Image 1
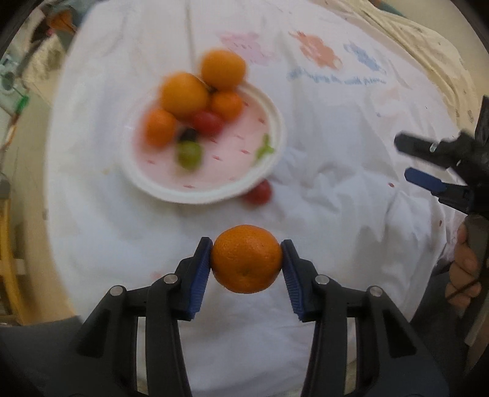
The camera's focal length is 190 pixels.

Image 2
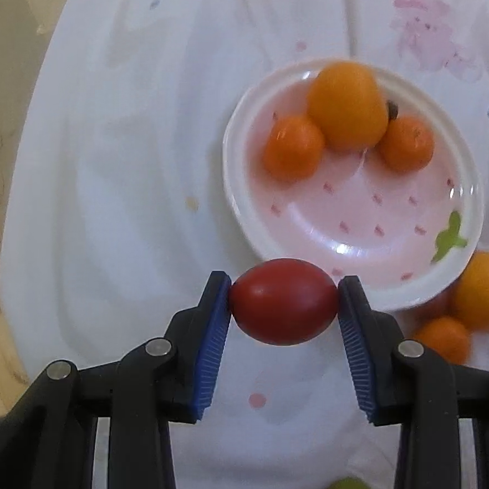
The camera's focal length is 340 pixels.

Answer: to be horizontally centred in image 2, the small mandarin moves left.
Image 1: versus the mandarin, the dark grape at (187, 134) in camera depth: farther
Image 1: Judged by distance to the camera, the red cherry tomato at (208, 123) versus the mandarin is farther.
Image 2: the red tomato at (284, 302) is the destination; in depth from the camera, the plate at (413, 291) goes closer
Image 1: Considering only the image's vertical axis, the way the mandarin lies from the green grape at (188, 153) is down.
